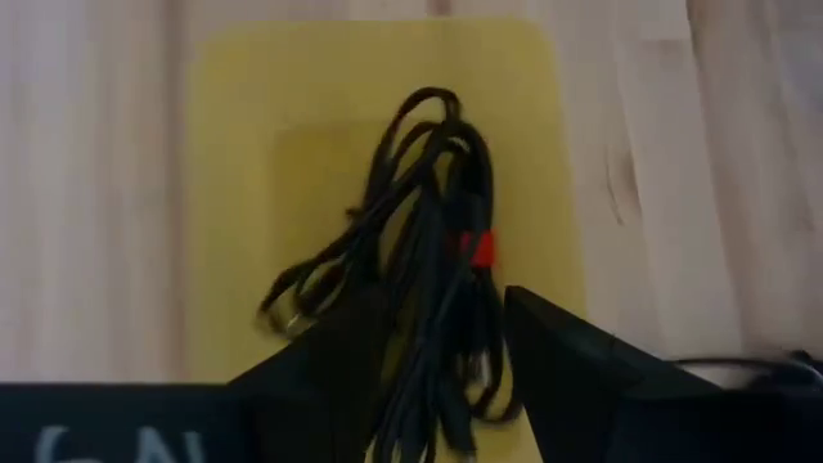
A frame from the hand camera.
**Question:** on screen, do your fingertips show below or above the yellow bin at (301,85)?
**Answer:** below

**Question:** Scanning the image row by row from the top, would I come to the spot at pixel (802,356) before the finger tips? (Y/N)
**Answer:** N

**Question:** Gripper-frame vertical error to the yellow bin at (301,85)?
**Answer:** up: 55 millimetres

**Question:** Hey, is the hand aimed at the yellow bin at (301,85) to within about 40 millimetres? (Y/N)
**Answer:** N

